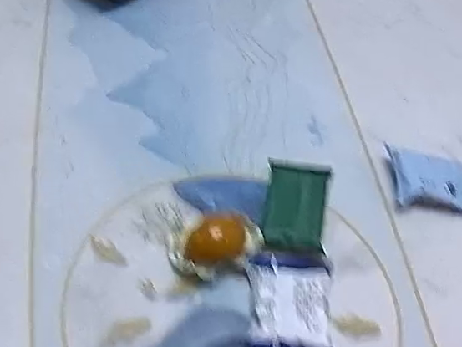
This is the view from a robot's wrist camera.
Would moving the light blue packet near (x=432, y=181) left or right bring it to the horizontal centre of the image?
Answer:
left
Is the green packet near (x=296, y=206) too big across to fit between gripper fingers set to 10 cm? True or false?
Answer:
False.
From the camera's view, to reach the gold-edged circle, which way must the round orange wrapped sweet travel horizontally?
Answer:
left
For the round orange wrapped sweet, the stationary target, which direction must the green packet near (x=296, y=206) be moved horizontally in the image?
Answer:
left
